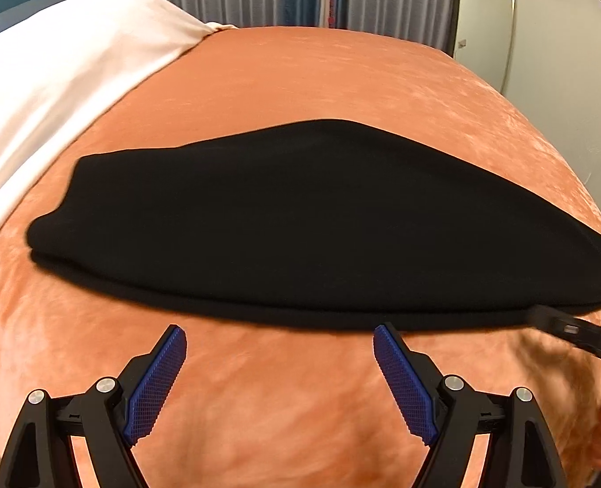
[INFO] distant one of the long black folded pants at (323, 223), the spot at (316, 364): the long black folded pants at (323, 223)
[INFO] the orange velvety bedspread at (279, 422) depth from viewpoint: 13.8 centimetres
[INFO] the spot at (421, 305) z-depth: 18.3 centimetres
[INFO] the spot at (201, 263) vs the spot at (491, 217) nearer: the spot at (201, 263)
